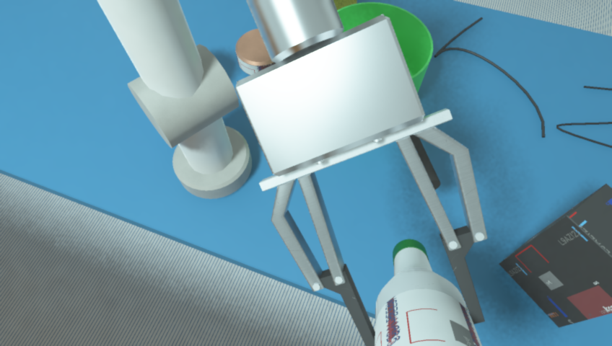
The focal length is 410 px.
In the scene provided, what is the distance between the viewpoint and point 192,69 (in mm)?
412

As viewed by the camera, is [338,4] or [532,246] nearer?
[532,246]

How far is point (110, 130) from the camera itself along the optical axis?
2.118 feet

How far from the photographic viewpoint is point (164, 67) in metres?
0.390

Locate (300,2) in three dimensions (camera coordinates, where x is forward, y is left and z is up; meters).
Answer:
(0.204, 0.003, 0.085)

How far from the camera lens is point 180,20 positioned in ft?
1.234

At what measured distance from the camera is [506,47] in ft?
2.339

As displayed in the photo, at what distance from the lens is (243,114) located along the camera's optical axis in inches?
25.80

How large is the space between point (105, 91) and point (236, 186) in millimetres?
302

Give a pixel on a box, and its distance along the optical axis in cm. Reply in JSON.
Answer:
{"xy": [569, 262], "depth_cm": 41.8}

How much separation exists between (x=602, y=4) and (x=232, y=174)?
6.280ft

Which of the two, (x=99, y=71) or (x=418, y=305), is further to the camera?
(x=99, y=71)

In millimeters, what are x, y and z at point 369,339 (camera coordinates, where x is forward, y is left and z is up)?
(258, -40, -106)

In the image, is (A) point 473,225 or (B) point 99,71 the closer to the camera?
(A) point 473,225

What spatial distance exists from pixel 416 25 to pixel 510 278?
15.22 inches

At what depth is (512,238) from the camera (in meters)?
0.549

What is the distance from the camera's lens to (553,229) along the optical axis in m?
0.413

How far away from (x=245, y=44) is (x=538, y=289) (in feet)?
1.816
